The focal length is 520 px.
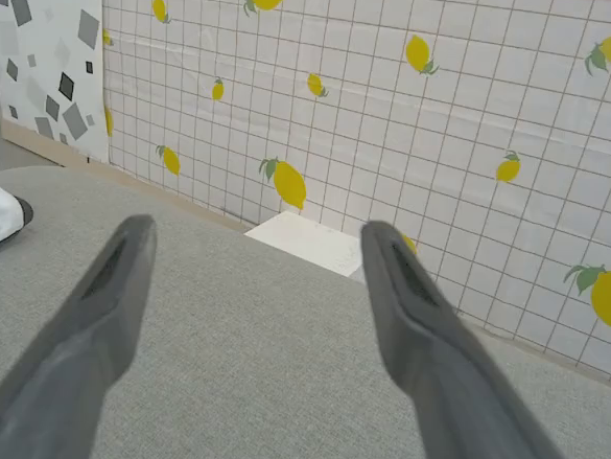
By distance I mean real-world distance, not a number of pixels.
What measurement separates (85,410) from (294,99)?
3.116 feet

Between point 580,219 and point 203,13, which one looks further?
point 203,13

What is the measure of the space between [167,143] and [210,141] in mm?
138

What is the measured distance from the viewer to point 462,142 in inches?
33.75

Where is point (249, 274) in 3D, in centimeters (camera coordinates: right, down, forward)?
(-5.0, 3.9, 45.4)

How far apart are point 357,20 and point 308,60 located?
11.7 centimetres

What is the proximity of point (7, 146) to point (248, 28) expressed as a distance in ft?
3.317

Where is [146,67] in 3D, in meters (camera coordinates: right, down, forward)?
(-0.369, -0.379, 1.136)

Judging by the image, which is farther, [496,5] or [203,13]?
[203,13]

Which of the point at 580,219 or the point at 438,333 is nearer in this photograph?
the point at 438,333

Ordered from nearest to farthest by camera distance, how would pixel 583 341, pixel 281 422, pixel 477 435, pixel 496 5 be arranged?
pixel 477 435
pixel 281 422
pixel 496 5
pixel 583 341

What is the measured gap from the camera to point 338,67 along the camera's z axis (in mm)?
913

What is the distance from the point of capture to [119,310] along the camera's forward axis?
0.085 meters

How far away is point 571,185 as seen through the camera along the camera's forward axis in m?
0.802

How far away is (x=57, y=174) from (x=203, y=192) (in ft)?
1.936

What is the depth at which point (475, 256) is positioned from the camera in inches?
36.04

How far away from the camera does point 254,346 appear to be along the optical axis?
0.363 meters

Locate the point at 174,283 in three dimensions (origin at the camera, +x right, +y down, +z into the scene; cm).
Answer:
(-10.7, 4.5, 41.6)

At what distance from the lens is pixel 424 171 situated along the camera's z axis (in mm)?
906

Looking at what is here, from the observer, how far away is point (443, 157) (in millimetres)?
881

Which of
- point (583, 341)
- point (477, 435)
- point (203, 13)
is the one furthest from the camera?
point (203, 13)

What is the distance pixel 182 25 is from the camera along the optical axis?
3.433ft

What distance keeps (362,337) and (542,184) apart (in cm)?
54.9
